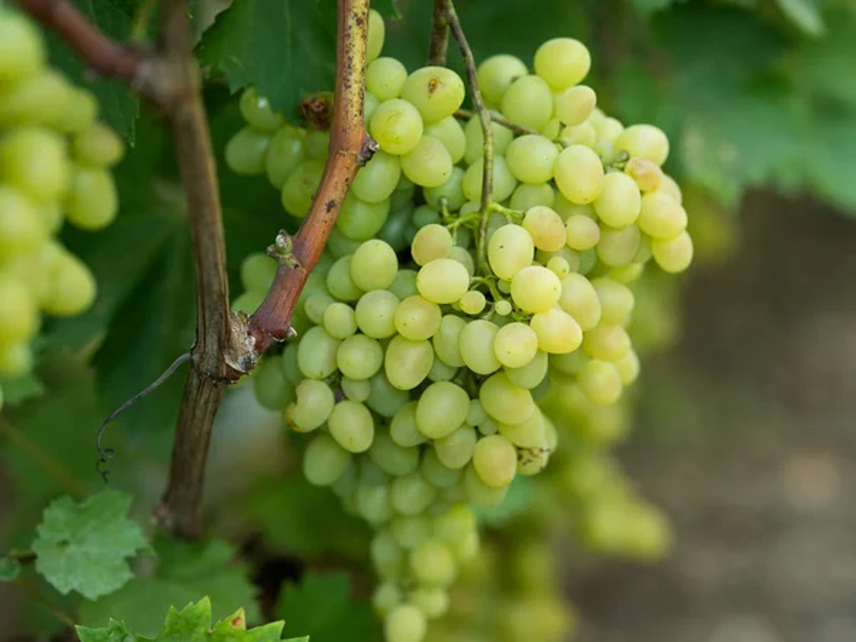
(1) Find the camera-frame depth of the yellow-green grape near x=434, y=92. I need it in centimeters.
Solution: 49.3 cm
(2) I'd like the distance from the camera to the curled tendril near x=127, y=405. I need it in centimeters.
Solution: 48.5 cm
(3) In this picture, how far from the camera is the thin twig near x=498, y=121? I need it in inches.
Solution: 20.3 in
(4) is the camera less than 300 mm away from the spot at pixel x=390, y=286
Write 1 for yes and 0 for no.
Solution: 0
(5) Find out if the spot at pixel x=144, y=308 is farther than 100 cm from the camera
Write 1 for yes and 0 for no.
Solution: 0
